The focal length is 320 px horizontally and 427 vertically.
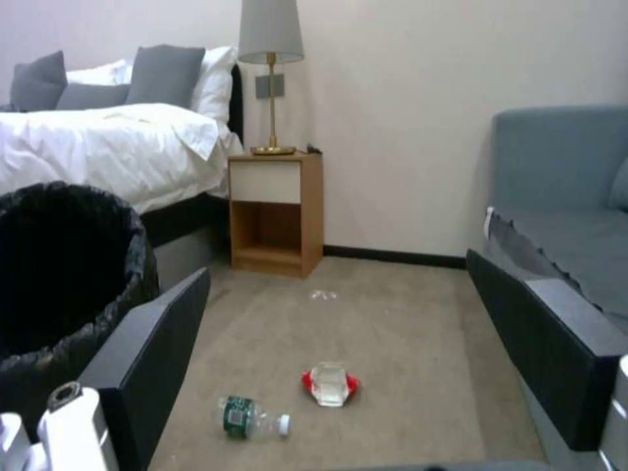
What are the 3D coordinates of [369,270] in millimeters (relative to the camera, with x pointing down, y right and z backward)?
(146, 277, -1634)

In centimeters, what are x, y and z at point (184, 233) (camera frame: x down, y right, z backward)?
(0.5, -57.6, -141.8)

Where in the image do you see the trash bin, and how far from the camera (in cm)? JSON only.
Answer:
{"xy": [65, 281], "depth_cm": 51.9}

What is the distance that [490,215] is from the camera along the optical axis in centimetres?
117.6

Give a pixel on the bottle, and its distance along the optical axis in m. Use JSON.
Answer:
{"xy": [252, 417], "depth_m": 0.725}

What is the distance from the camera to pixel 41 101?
1.729 m

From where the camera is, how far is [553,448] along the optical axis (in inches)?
23.98

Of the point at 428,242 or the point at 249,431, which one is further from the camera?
the point at 428,242

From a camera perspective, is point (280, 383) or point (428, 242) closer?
point (280, 383)

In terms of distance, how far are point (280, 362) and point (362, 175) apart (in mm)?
959

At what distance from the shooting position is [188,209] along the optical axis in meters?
1.440

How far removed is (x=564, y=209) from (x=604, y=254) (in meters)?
0.595

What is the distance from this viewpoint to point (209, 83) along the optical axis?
1.686m

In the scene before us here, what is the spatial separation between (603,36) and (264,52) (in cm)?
139.8

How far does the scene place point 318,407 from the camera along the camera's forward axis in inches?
32.18

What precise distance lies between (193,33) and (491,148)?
1676 millimetres

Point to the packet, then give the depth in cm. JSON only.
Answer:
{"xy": [331, 385], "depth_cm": 83.4}

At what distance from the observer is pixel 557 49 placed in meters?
1.358

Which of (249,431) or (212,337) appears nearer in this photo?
(249,431)

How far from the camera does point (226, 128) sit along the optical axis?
1.720 m
